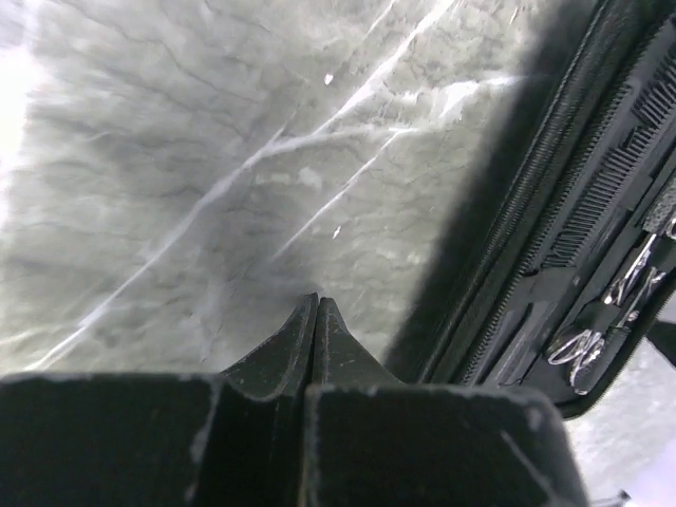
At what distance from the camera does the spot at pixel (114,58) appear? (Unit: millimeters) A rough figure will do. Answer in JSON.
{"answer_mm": 92}

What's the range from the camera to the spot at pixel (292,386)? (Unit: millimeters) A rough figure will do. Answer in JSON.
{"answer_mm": 72}

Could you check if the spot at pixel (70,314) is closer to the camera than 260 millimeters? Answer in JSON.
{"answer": true}

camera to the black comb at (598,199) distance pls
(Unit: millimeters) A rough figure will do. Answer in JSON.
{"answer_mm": 179}

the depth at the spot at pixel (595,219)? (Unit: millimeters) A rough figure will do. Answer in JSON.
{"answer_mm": 189}

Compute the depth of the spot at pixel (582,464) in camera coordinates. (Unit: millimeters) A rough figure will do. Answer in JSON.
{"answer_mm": 441}

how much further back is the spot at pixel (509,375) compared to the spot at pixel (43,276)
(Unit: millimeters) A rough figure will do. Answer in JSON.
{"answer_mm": 118}

